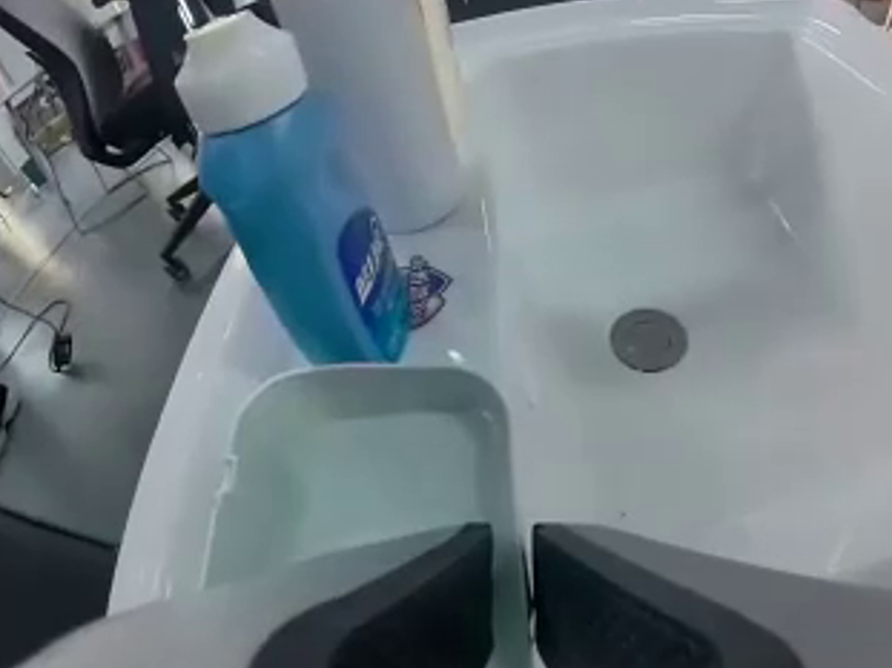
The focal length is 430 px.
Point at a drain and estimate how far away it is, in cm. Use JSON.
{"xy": [646, 342], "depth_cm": 33.0}
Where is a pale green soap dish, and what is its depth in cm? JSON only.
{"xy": [339, 485], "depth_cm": 12.0}
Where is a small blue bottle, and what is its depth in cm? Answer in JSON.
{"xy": [282, 210], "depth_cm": 9.3}
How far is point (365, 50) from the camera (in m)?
0.139
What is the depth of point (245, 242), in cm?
9.6
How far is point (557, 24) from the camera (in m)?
0.346
